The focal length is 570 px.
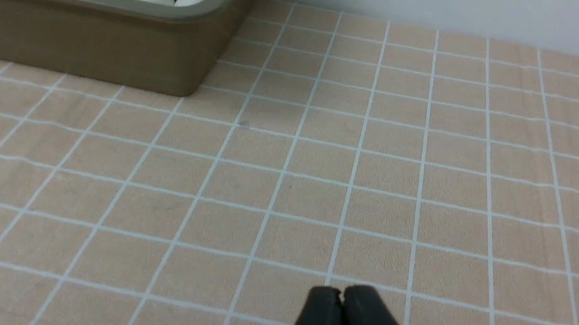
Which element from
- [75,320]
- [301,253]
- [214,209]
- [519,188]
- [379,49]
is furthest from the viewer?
[379,49]

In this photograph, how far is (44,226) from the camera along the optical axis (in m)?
0.350

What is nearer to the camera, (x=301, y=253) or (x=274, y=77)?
(x=301, y=253)

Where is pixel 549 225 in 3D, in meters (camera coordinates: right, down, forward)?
(0.173, 0.042, 0.370)

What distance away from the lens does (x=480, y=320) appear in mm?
313

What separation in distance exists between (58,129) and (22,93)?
0.055 m

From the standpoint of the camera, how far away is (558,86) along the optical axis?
494 millimetres

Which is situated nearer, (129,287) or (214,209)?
(129,287)

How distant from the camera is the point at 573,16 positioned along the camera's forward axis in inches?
20.31

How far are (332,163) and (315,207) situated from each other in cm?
4.6

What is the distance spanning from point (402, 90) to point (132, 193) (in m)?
0.236

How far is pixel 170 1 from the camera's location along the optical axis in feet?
1.640

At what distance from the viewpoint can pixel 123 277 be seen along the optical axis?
32.5 centimetres

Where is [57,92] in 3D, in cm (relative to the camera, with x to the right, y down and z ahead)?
(-17.6, -5.3, 44.7)

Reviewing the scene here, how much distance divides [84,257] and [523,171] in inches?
11.88

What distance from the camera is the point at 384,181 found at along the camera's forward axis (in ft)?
1.290

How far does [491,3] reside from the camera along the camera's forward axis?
0.530m

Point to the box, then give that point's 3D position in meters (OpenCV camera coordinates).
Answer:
(66,46), at (-0.162, -0.085, 0.431)
